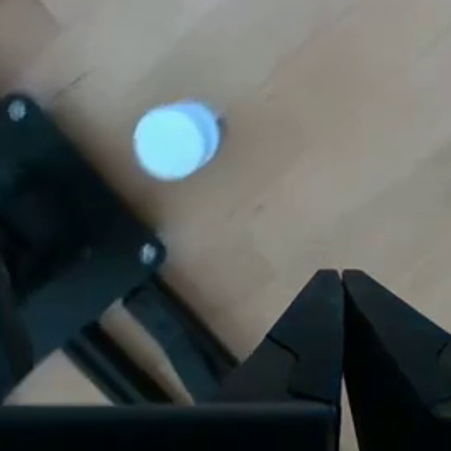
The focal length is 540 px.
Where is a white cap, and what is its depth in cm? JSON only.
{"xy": [179, 131], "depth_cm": 24.5}
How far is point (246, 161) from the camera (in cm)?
31.6
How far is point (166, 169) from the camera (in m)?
0.248
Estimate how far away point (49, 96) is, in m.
0.310
